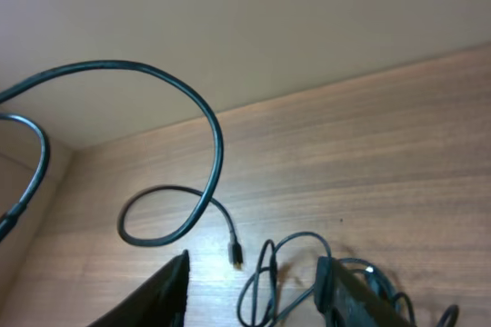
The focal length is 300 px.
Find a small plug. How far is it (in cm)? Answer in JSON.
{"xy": [235, 250], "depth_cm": 49.9}
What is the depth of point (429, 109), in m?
0.47
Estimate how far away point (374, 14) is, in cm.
46.1
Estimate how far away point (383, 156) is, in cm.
46.6
